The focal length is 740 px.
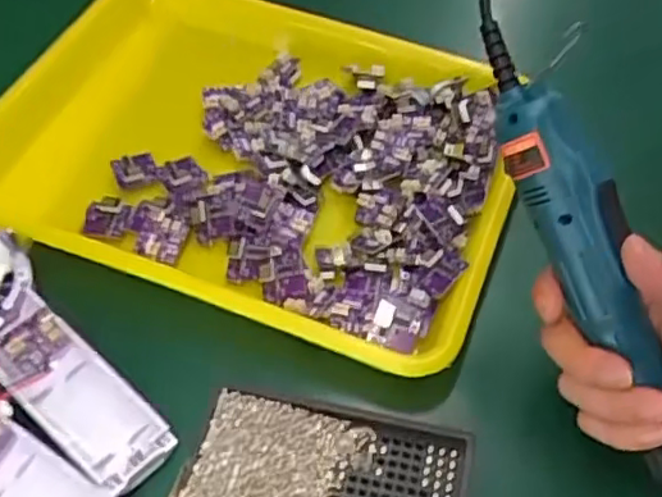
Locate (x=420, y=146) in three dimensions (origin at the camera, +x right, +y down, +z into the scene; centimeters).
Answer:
(5.9, -6.6, 48.1)

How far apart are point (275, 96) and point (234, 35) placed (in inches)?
4.60

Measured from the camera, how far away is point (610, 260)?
335 millimetres

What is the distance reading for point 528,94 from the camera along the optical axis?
1.111ft

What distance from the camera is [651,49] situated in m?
1.01

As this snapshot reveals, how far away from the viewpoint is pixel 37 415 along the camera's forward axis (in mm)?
366

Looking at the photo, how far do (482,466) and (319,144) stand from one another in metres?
0.23

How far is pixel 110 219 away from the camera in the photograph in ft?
1.50

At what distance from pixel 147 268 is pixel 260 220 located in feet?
0.23

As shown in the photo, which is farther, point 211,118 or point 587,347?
point 211,118

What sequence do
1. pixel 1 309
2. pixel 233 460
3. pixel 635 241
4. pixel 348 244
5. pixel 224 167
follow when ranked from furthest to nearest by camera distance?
1. pixel 224 167
2. pixel 348 244
3. pixel 1 309
4. pixel 233 460
5. pixel 635 241

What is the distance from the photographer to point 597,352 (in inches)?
13.46

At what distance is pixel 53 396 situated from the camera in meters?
0.39

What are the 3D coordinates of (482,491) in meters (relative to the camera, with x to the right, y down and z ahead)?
(0.092, 0.148, 0.444)

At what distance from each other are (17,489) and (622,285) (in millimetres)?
305

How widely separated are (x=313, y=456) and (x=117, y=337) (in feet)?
0.45

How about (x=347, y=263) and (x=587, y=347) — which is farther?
(x=347, y=263)

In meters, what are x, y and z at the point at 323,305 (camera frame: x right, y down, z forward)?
(-0.004, 0.032, 0.418)

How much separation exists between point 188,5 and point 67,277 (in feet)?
0.83

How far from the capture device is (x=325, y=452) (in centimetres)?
36.6

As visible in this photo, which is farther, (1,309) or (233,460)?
(1,309)

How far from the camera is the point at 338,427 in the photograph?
0.37 metres

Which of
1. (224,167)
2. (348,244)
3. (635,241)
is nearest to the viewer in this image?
(635,241)
